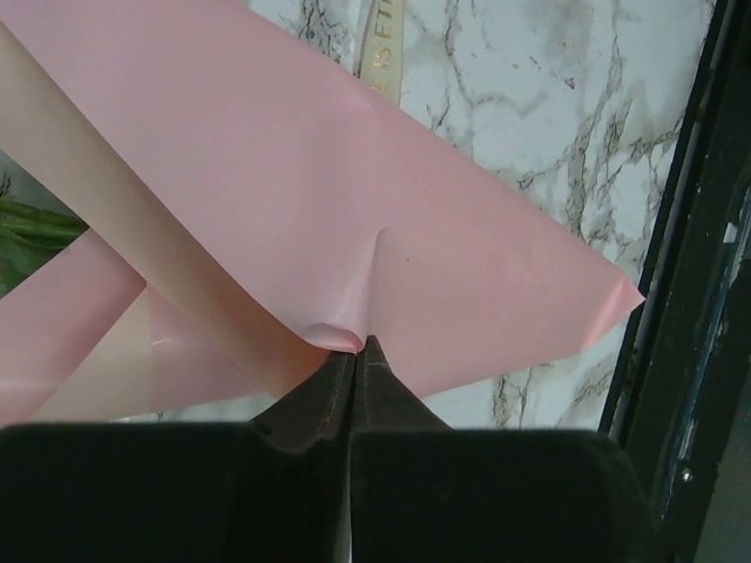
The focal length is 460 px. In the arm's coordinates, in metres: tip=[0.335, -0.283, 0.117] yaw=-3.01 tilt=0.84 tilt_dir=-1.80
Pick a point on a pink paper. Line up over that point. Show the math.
Pink paper: pixel (356, 225)
Where the gripper would land: (298, 304)
Offset right in the picture ~ -0.004 m
Offset up in the picture ~ 0.038 m
Picture right, in the arm's axes = (cos(yaw), sin(yaw)) = (cos(-3.01), sin(-3.01)) = (-0.991, -0.131)
Picture up, in the arm's axes = (-sin(yaw), cos(yaw)) = (0.131, -0.991)
Move = offset right * picture right + offset up * picture up = -0.004 * (-0.991, -0.131) + 0.038 * (0.131, -0.991) = (0.009, -0.037) m
New position = tip + move = (0.335, -0.283) + (0.009, -0.037) = (0.344, -0.320) m
Distance to move = sqrt(0.009**2 + (-0.037)**2) = 0.038 m
Lined up to begin with (within 0.02 m)? 0.038 >= 0.02, so no
